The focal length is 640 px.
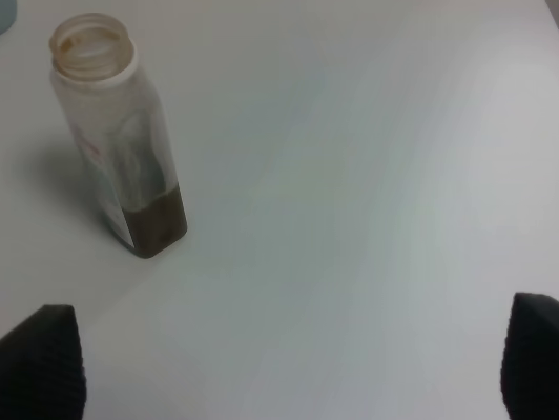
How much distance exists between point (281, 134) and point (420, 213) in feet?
0.393

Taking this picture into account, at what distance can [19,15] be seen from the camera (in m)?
0.550

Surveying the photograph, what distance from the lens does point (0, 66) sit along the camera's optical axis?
51.2 cm

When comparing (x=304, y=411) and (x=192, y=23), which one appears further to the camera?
(x=192, y=23)

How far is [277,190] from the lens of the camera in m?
0.449

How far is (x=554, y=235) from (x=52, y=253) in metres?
0.329

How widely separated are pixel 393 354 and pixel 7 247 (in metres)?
0.249

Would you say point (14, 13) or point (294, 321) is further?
point (14, 13)

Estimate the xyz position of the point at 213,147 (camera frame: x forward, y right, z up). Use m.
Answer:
(0.470, -0.048, 0.046)

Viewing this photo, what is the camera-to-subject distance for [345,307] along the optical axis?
0.394 m

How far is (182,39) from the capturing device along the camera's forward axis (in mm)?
542

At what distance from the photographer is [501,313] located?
396 mm

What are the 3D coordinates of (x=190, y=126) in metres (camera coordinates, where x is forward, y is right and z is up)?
(0.481, -0.067, 0.063)

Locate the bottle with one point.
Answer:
(117, 136)

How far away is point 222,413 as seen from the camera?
35.3 centimetres

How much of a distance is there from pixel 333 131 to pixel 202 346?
19.7cm

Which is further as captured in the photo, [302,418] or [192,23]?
[192,23]

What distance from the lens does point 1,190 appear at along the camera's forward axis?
439mm
